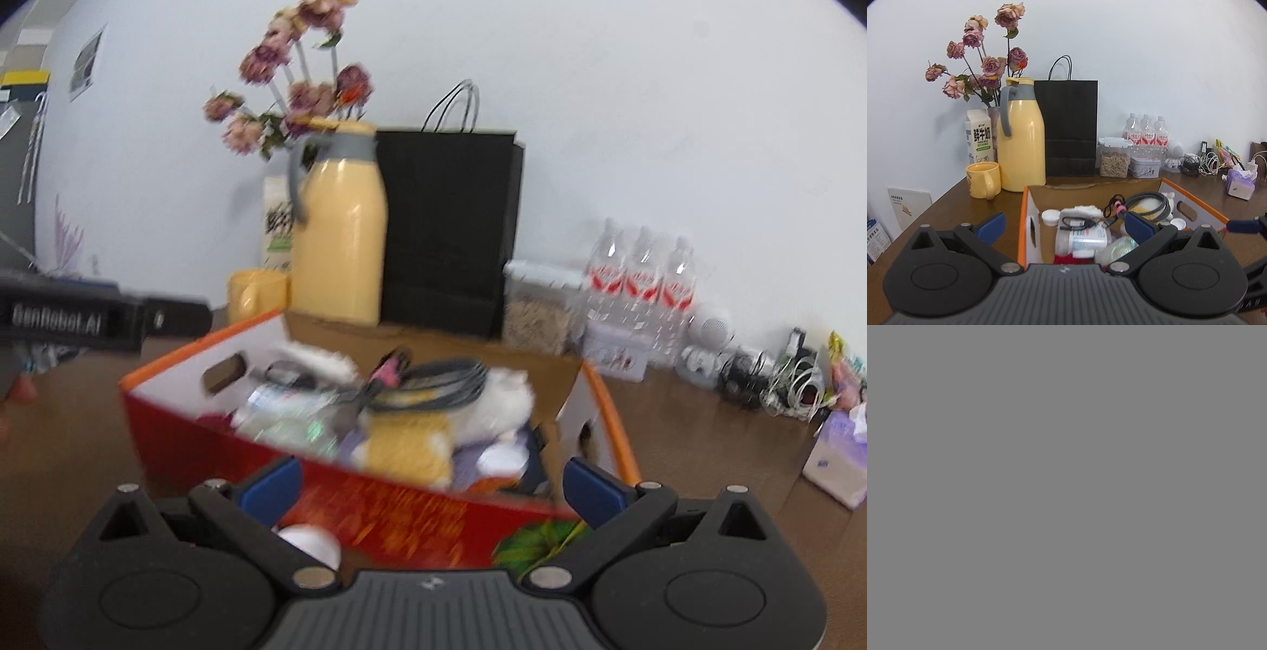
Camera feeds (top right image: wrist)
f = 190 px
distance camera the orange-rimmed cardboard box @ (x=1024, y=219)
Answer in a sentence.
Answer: The distance between the lens and the orange-rimmed cardboard box @ (x=1024, y=219) is 24.9 centimeters.
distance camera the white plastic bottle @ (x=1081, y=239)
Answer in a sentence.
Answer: The distance between the lens and the white plastic bottle @ (x=1081, y=239) is 25.3 centimeters.
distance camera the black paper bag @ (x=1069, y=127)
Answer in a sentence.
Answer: The distance between the lens and the black paper bag @ (x=1069, y=127) is 60.7 centimeters.
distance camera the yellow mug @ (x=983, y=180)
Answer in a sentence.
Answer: The distance between the lens and the yellow mug @ (x=983, y=180) is 43.4 centimeters.
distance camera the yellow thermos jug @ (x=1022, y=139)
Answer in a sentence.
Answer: The distance between the lens and the yellow thermos jug @ (x=1022, y=139) is 47.2 centimeters.
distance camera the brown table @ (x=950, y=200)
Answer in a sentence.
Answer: The distance between the lens and the brown table @ (x=950, y=200) is 43.4 centimeters.
